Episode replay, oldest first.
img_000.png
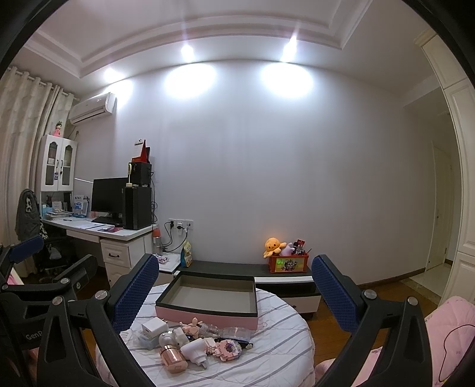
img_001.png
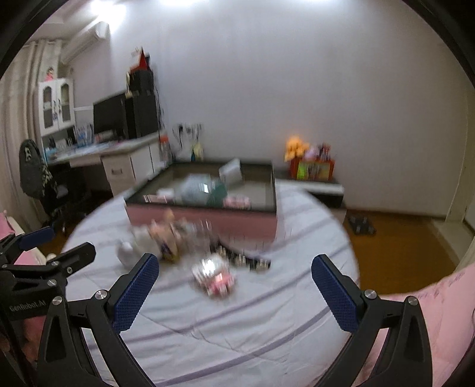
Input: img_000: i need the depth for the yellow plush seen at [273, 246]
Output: It's 148 cm away.
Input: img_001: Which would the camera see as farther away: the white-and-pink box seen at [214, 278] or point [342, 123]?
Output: Point [342, 123] is the more distant one.
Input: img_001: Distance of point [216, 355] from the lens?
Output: About 13 cm.
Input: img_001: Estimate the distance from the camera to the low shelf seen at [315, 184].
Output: It's roughly 121 cm from the lens.
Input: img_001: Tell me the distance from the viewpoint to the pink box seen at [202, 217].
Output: About 29 cm from the camera.
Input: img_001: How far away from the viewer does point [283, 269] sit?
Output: 23 cm or so.
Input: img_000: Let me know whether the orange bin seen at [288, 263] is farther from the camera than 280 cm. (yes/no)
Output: No.
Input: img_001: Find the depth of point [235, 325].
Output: It's 16 cm away.
